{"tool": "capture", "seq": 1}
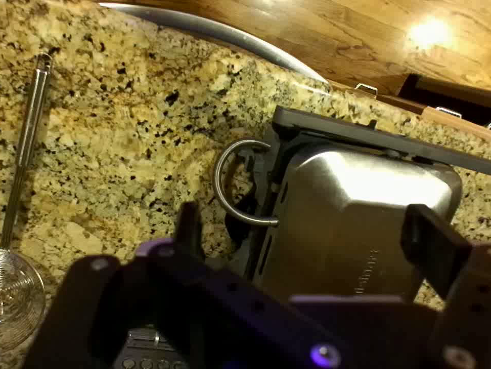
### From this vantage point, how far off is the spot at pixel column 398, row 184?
approx. 413 mm

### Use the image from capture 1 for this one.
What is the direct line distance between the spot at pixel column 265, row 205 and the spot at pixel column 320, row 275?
approx. 101 mm

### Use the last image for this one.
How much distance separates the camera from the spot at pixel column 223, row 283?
approx. 94 mm

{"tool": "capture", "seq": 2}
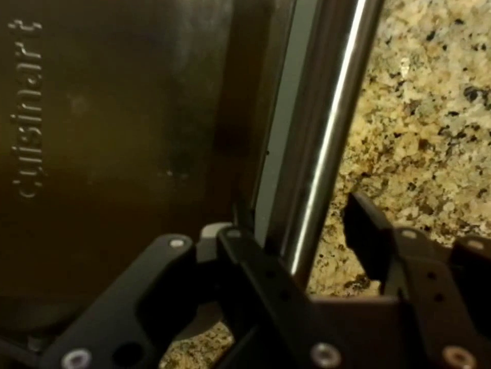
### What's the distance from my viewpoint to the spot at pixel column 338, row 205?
approx. 358 mm

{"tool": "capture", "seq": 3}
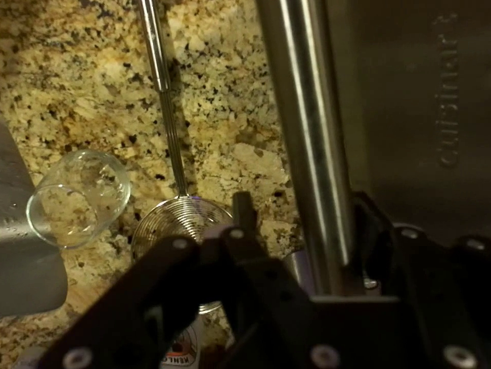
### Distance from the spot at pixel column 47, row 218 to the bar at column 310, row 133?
approx. 432 mm

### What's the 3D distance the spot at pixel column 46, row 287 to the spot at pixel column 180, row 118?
approx. 319 mm

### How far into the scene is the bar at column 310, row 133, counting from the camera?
approx. 136 mm

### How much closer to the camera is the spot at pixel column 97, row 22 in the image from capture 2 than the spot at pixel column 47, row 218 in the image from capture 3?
314 mm

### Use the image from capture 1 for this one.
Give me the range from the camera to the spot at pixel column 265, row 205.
approx. 448 mm

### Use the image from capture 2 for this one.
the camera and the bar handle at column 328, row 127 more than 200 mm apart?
no

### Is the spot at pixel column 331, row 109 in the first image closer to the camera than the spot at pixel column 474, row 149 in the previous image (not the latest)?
no

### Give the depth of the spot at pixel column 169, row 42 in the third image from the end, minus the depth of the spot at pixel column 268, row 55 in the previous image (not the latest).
271 mm

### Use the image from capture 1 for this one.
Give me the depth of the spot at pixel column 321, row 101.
approx. 511 mm

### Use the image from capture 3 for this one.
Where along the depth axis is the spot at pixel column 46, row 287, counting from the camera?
approx. 520 mm

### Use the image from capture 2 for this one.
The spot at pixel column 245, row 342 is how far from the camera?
approx. 83 mm

